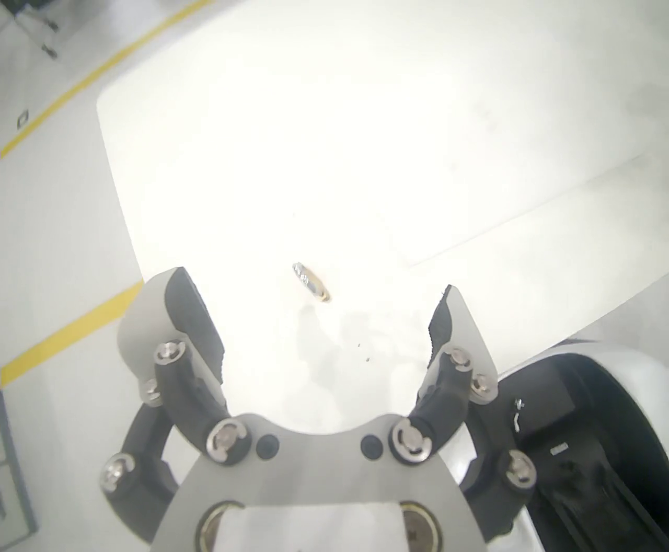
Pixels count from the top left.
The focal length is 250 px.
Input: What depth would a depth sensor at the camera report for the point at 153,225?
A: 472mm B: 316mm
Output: B
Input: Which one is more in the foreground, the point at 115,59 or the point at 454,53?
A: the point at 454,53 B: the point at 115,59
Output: A
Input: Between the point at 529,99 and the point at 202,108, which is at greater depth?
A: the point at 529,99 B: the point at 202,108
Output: B
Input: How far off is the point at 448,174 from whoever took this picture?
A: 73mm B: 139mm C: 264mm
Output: C
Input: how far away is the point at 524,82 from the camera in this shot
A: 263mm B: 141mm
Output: A
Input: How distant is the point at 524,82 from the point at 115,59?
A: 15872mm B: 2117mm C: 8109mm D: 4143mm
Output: B
